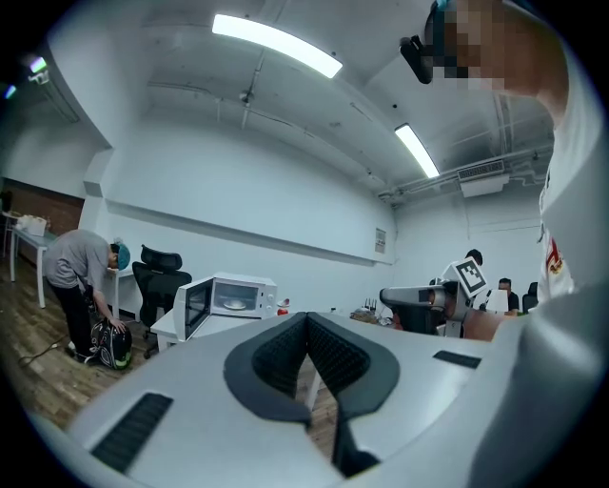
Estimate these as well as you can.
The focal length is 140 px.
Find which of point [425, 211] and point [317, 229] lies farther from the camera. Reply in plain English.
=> Point [425, 211], by depth.
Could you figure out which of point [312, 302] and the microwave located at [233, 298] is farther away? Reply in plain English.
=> Point [312, 302] is the more distant one.
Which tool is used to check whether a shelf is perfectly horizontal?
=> A spirit level.
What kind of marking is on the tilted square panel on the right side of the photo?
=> It has a blocky black-and-white pattern, like a visual tracking marker.
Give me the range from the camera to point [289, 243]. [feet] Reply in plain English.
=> It's 7.3 ft away.
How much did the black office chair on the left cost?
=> Can't tell from the photo.
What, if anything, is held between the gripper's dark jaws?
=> Nothing is held between the jaws; they are empty.
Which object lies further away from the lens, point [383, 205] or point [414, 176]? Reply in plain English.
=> Point [383, 205] is the more distant one.
